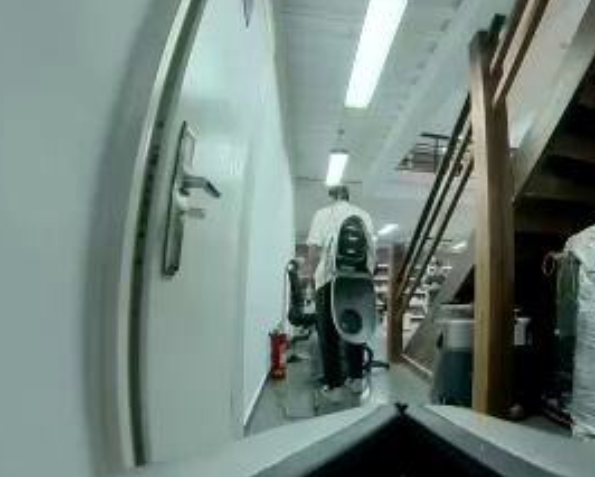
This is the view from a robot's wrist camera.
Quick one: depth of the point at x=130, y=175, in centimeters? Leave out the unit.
76.0

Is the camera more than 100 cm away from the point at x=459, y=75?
yes

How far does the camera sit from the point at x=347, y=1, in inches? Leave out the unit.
96.8

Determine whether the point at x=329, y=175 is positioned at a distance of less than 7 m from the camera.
yes

